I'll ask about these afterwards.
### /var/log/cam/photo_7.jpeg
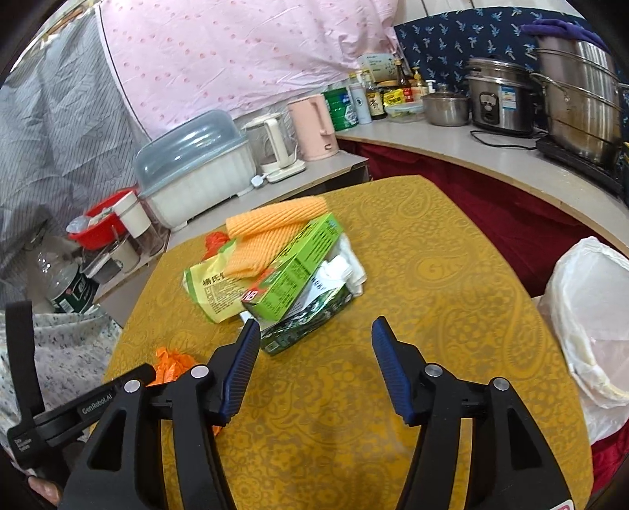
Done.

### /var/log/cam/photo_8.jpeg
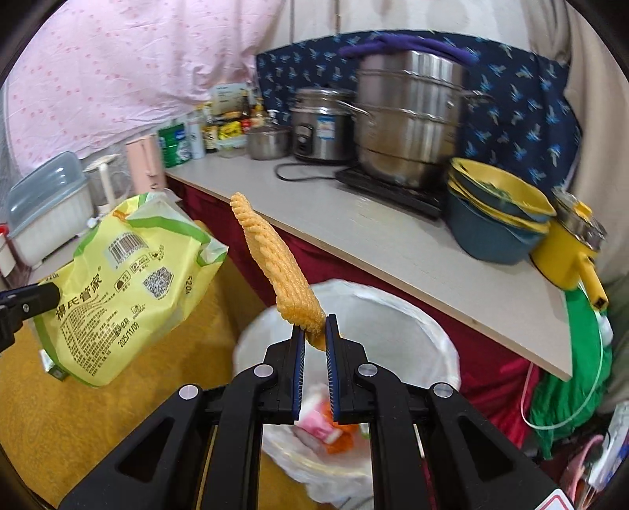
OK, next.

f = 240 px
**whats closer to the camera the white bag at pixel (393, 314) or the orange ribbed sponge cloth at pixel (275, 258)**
the orange ribbed sponge cloth

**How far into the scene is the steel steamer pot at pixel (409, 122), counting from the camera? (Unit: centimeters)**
around 39.8 cm

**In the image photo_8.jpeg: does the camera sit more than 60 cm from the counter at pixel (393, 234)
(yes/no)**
no

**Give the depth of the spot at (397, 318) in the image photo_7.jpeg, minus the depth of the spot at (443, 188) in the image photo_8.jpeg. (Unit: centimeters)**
-25.7 cm

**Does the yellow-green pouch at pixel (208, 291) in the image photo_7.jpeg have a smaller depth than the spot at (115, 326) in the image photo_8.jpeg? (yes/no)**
no

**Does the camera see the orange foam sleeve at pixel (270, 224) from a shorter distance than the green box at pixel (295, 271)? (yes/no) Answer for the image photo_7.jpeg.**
no

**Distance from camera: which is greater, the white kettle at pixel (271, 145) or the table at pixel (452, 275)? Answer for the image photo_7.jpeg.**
the white kettle

